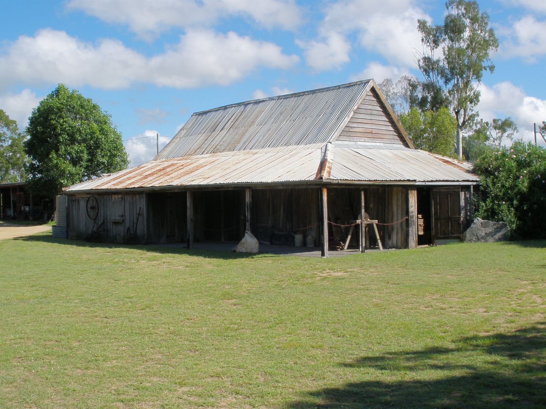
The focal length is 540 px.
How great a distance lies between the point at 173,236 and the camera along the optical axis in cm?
2208

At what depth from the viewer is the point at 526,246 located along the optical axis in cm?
1608

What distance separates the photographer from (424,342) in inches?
266

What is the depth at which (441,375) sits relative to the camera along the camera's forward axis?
5.54m

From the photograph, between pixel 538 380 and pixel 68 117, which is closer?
pixel 538 380

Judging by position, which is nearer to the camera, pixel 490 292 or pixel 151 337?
pixel 151 337

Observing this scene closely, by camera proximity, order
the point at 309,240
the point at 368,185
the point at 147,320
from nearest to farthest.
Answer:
the point at 147,320 → the point at 368,185 → the point at 309,240

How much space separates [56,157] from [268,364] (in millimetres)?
31532

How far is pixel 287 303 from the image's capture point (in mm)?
9250

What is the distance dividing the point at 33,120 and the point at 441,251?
29722 millimetres

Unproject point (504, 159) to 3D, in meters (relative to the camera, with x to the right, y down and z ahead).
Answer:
(8.28, -1.62, 19.20)

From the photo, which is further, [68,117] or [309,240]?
[68,117]

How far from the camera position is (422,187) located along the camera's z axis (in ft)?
66.4

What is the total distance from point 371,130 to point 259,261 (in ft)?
30.3

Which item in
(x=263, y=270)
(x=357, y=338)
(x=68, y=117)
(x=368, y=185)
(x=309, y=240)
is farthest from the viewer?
(x=68, y=117)

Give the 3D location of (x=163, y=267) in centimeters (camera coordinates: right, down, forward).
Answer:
(-290, 167, 1420)

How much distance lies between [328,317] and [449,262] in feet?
20.3

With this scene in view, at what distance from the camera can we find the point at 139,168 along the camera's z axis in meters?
25.2

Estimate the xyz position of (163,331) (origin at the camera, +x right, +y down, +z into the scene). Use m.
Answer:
(-1.56, 1.82, 7.64)

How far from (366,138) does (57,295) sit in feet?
46.0

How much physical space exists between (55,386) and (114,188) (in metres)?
16.0

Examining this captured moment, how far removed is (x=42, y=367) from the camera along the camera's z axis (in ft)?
20.2

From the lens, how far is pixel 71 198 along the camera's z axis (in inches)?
980
